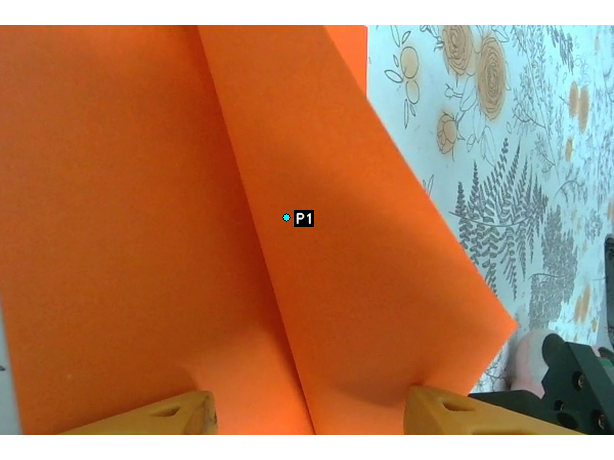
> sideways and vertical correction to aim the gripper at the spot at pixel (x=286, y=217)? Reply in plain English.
Translate 0.5 cm to the left and 4.4 cm up.
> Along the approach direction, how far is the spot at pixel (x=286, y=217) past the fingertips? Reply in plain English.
Close to 0.8 cm.
